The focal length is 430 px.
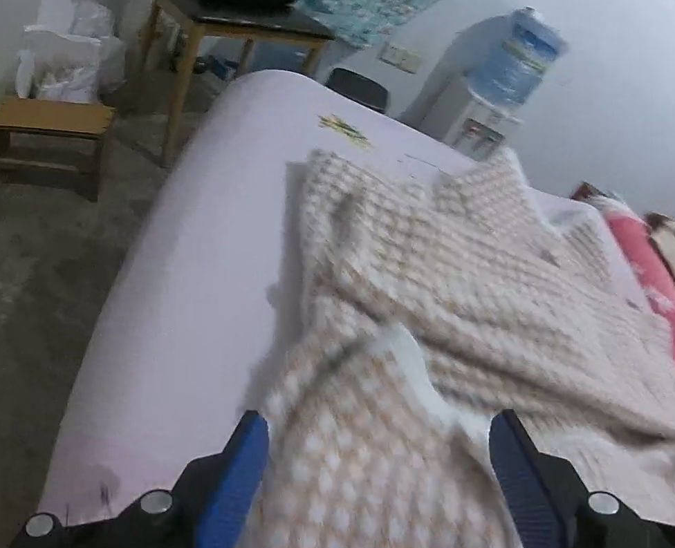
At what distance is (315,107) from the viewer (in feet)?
1.432

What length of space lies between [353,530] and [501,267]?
23.3 cm

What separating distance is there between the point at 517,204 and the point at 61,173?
908 millimetres

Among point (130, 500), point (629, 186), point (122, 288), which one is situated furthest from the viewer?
point (629, 186)

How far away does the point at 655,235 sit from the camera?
58.0 cm

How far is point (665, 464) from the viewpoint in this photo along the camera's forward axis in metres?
0.260

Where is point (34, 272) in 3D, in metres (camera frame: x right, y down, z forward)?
(-0.579, -0.019, 0.665)

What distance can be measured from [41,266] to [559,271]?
840 mm

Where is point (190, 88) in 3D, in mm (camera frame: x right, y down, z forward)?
(-517, -653, 1325)

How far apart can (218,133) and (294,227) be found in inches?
5.06

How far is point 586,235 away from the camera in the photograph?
17.15 inches

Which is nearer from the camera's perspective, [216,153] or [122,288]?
[122,288]

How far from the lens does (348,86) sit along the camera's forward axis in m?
1.341

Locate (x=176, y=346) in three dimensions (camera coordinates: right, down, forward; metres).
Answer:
(-0.081, 0.035, 0.200)

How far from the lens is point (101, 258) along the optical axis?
752 mm

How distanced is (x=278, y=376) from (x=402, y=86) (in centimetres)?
165.1

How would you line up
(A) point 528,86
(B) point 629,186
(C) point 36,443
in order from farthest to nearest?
(B) point 629,186, (A) point 528,86, (C) point 36,443

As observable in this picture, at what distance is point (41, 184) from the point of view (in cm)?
79.3

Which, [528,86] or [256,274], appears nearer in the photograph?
[256,274]

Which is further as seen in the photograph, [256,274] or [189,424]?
[256,274]

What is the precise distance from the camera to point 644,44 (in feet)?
4.152

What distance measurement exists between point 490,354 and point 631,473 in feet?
0.530

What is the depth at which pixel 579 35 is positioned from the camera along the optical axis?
1.301 m
